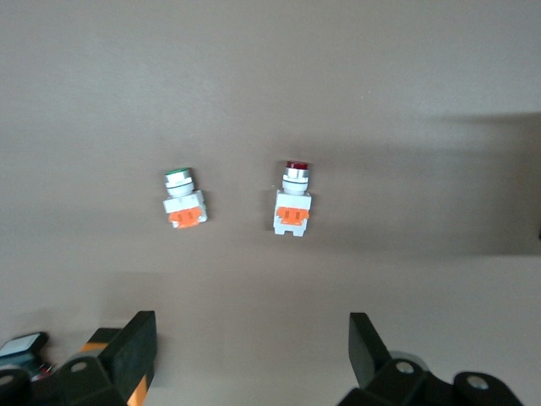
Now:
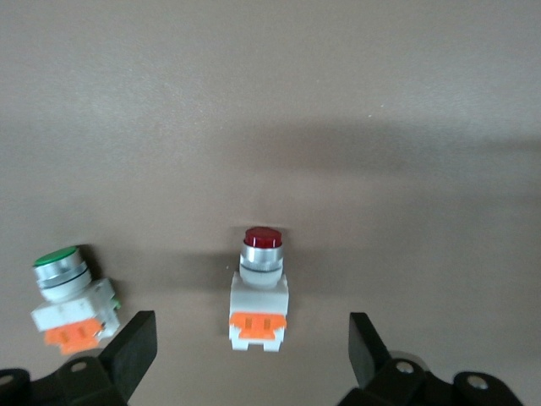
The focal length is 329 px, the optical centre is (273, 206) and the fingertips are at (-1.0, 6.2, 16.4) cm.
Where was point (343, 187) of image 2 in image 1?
[345, 139]
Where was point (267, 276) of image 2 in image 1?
[299, 185]
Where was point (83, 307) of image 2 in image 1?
[193, 199]
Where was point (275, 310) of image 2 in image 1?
[302, 207]
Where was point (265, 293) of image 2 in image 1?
[297, 196]
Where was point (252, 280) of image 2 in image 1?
[290, 188]
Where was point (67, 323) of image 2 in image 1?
[182, 209]
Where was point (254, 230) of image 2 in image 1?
[292, 161]
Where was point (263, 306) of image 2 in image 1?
[296, 204]
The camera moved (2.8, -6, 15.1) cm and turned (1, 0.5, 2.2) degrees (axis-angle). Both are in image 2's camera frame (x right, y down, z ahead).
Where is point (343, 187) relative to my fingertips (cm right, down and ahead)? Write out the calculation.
In image 1: (345, 139)
Lens distortion: small
Corrected for the turn = (345, 139) rotated by (-1, -0.5, -2.2) degrees = (339, 142)
Parallax in y = 142 - 187 = -45 px
Pixels from centre = 142 - 206 = -64 px
Depth = (focal length * move down - pixels from centre * move ahead) / parallax = (329 * (-6) - (-64) * 15.1) / (-45) = (-1974 - (-966.4)) / (-45) = -1007.6 / (-45) = 22.4 cm
Right of the camera = (x - centre x) * depth / focal length = (343 - 273) * 22.4 / 329 = 4.8 cm
Down from the camera = (y - centre y) * depth / focal length = (187 - 206) * 22.4 / 329 = -1.3 cm
Offset = (right, down, depth) - fingertips = (4.8, -1.3, 22.4) - (-1.0, 6.2, 16.4) = (5.8, -7.5, 6.0) cm
Between the fingers? no
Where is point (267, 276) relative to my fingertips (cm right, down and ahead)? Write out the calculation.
In image 1: (299, 185)
Lens distortion: small
Corrected for the turn = (299, 185) rotated by (-1, -0.5, -2.2) degrees = (295, 190)
Parallax in y = 190 - 276 = -86 px
Pixels from centre = 190 - 206 = -16 px
Depth = (focal length * move down - pixels from centre * move ahead) / parallax = (329 * (-6) - (-16) * 15.1) / (-86) = (-1974 - (-241.6)) / (-86) = -1732.4 / (-86) = 20.1 cm
Right of the camera = (x - centre x) * depth / focal length = (267 - 273) * 20.1 / 329 = -0.4 cm
Down from the camera = (y - centre y) * depth / focal length = (276 - 206) * 20.1 / 329 = 4.3 cm
Offset = (right, down, depth) - fingertips = (-0.4, 4.3, 20.1) - (-1.0, 6.2, 16.4) = (0.6, -1.9, 3.7) cm
Between the fingers? no
